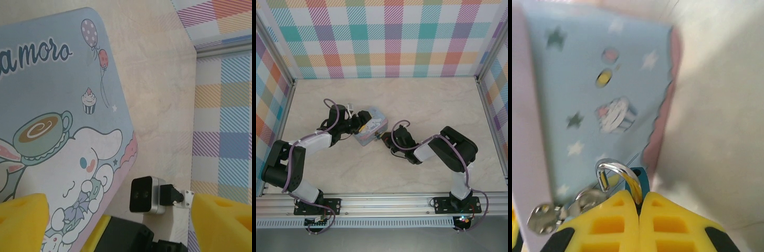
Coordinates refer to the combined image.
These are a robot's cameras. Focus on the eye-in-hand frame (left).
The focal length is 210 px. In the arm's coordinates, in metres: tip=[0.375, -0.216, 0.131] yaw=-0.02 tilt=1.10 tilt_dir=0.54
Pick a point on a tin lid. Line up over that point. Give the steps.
Tin lid: at (31, 105)
Where the gripper would land: (58, 192)
Gap right in the image ≈ -0.020 m
Gap up in the image ≈ 0.046 m
Image right, in the arm's axes = (cos(yaw), sin(yaw)) = (cos(-0.02), sin(-0.02)) = (1.000, -0.020)
Image up, in the arm's axes = (-sin(yaw), cos(yaw)) = (0.020, 1.000)
Move = gap right * image right + gap up * image up = -0.020 * (1.000, -0.020) + 0.046 * (0.020, 1.000) = (-0.019, 0.046) m
Goal = tip + move = (0.375, -0.216) + (-0.019, 0.046) = (0.356, -0.170) m
Distance to move = sqrt((-0.019)^2 + 0.046^2) = 0.050 m
Lined up before moving (within 0.02 m)? 0.050 >= 0.02, so no
